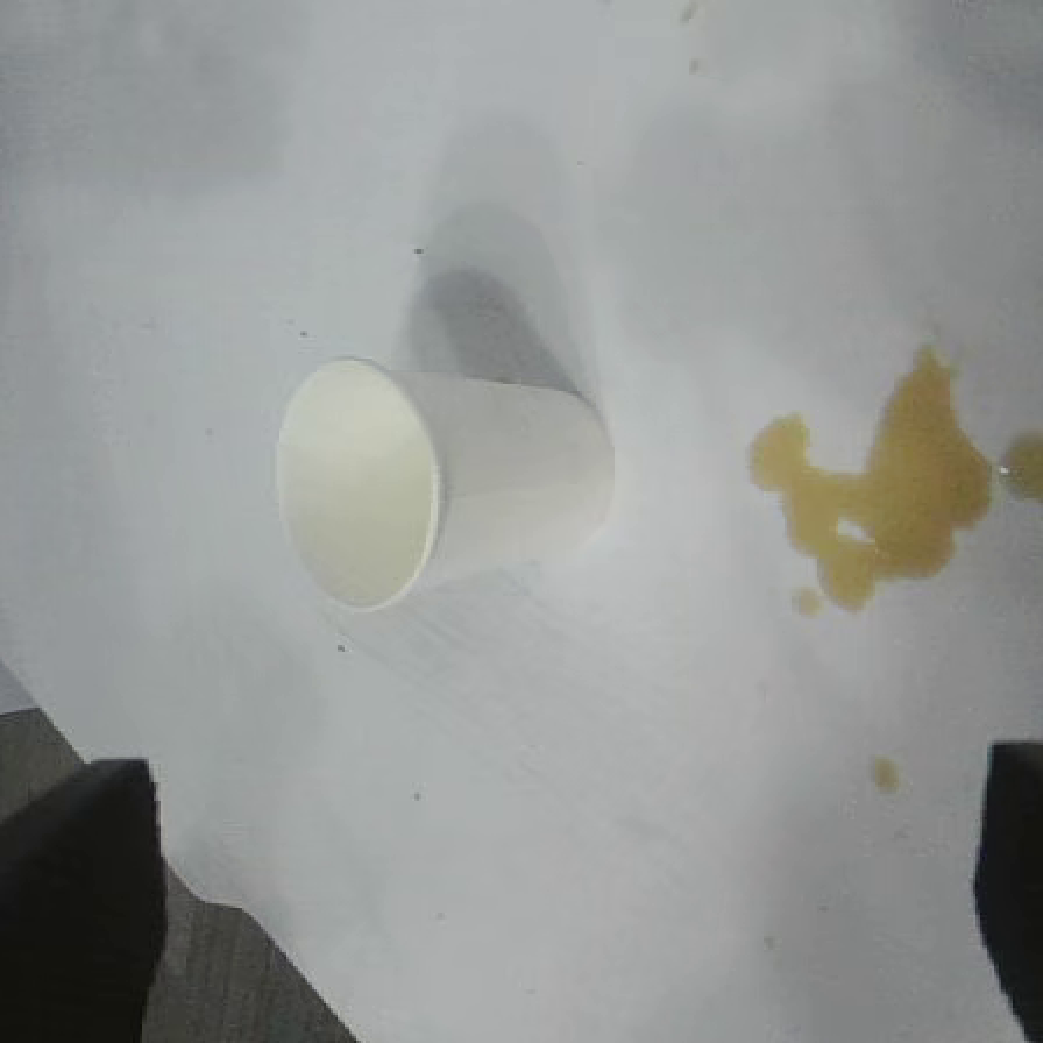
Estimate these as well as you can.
Before I do anything, I need to know how wide the white paper cup is.
Approx. 0.054 m
I need to know which of the yellow-brown stain at (920, 490) and the white paper cup is farther from the camera.
The white paper cup
how long is the white paper cup
Approx. 0.097 m
